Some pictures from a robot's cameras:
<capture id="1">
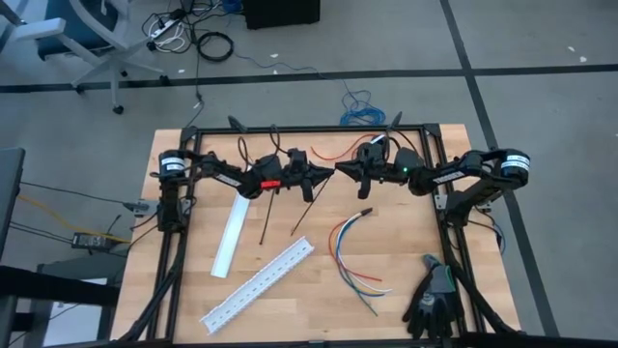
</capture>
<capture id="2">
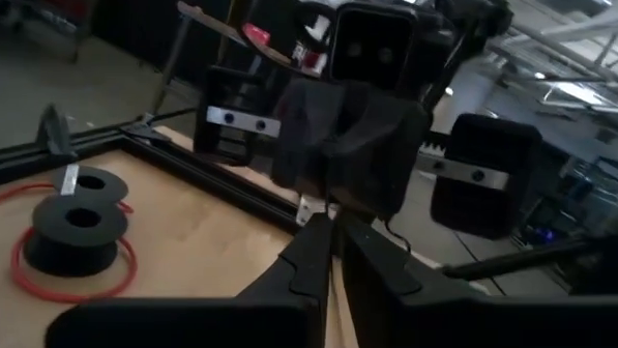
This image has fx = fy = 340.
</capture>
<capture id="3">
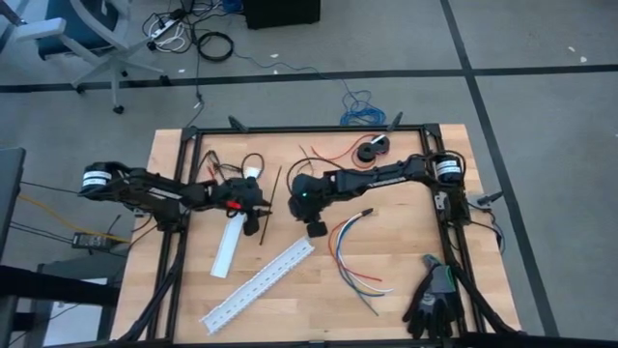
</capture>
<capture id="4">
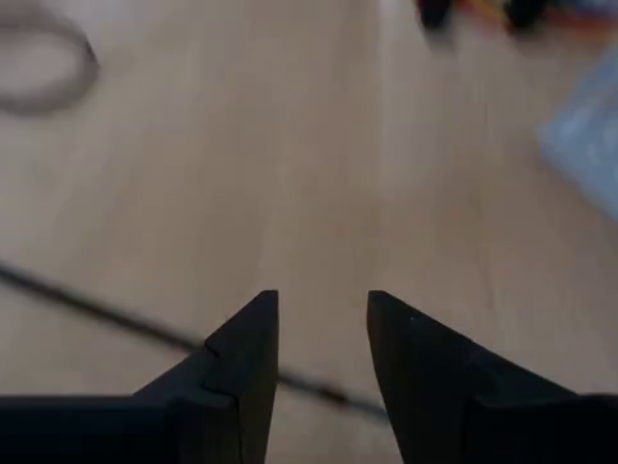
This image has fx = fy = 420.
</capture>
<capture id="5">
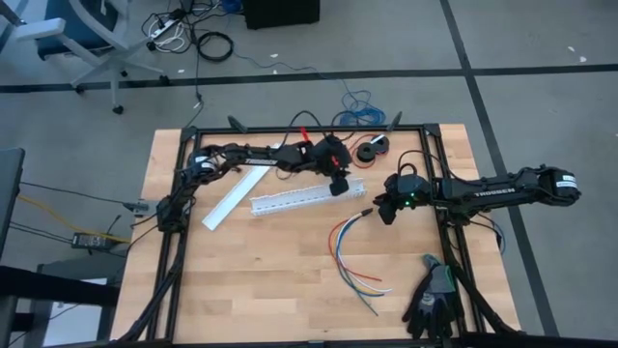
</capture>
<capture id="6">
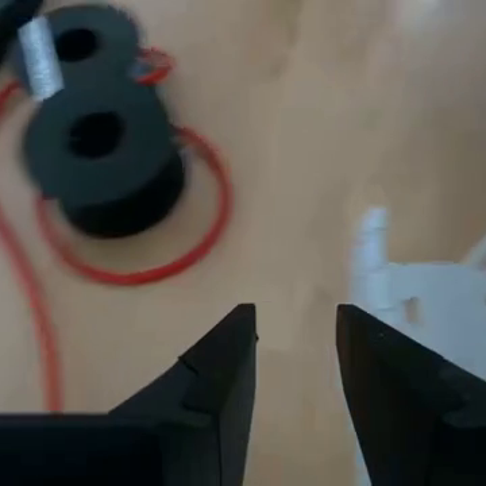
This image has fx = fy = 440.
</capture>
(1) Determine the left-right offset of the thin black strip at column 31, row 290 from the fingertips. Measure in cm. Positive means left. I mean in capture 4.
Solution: +9.6
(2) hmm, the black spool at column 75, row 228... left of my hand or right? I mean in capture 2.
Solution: left
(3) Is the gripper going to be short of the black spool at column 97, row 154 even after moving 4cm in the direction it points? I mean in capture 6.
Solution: Yes
